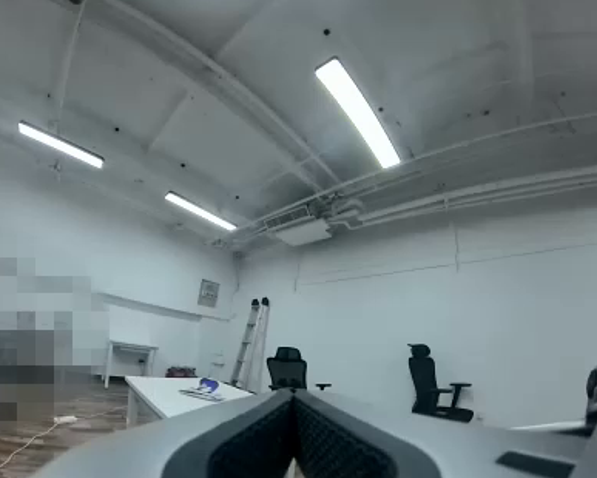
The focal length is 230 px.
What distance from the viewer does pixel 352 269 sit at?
345.9cm

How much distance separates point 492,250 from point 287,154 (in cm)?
273.6

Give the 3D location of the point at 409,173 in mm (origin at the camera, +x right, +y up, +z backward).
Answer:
(1418, 873, -2868)

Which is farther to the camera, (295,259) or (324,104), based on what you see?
(295,259)

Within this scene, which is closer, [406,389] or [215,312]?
[406,389]

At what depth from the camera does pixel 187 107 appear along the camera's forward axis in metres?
2.438

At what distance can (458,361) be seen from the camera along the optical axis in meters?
2.066

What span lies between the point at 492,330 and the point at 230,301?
4.651 meters

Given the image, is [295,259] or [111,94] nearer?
[111,94]

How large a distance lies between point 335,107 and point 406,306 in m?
2.510

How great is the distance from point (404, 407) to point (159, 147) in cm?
463.6

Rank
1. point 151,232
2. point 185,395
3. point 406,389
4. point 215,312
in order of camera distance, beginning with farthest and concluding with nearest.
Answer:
point 215,312
point 151,232
point 406,389
point 185,395

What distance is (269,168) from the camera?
10.953ft

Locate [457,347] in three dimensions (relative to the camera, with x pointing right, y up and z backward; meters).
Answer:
(1.808, -1.155, -2.142)

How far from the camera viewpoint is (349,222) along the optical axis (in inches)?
129.60

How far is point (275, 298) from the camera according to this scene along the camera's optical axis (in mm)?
4189

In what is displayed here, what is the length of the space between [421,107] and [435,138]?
0.516 m

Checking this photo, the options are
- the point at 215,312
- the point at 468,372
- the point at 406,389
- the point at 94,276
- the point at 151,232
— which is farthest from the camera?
the point at 215,312

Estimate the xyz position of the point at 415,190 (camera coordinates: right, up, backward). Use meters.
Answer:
(1.614, 0.708, -3.081)

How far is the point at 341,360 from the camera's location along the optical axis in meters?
2.913

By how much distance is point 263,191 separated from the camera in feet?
12.414

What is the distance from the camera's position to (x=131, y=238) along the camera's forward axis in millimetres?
3583

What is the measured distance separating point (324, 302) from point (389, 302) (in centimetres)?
102.1
